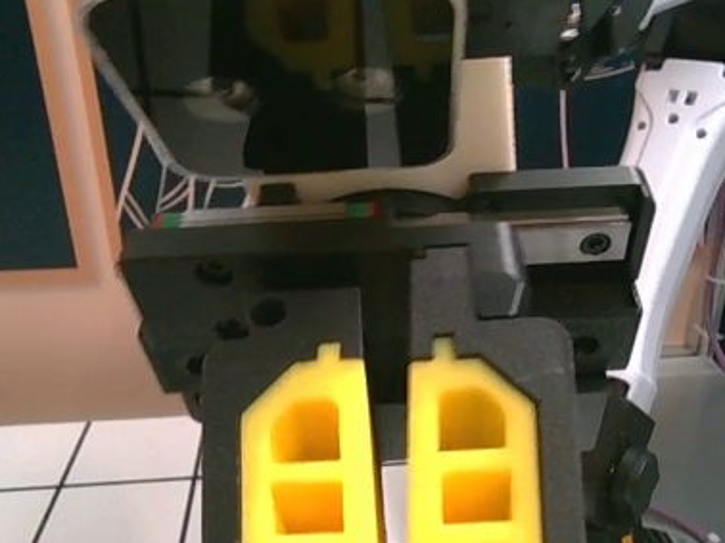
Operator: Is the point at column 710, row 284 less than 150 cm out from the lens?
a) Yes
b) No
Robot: a) Yes
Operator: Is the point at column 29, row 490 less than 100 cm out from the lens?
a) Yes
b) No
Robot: a) Yes
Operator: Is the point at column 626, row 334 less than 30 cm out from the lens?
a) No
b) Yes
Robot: b) Yes
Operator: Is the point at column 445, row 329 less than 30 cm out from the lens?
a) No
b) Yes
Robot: b) Yes
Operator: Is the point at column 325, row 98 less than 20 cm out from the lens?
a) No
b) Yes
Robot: b) Yes
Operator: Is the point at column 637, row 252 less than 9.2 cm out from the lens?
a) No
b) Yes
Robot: a) No
